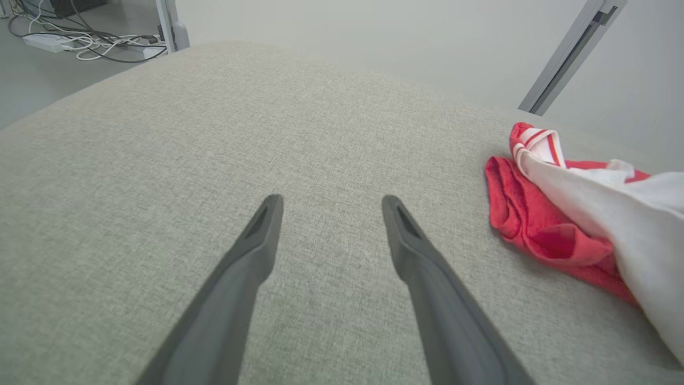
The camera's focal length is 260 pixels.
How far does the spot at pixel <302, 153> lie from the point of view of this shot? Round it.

The range from the camera to the spot at pixel <302, 153> is 21 cm.

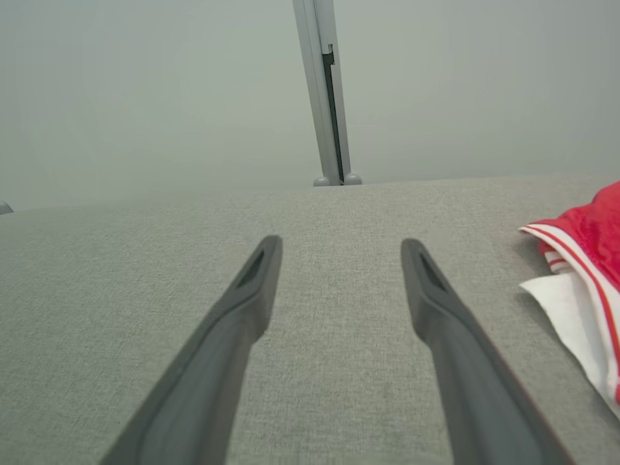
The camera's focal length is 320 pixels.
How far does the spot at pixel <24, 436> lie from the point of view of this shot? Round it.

The range from the camera to the spot at pixel <24, 436> is 20 cm.

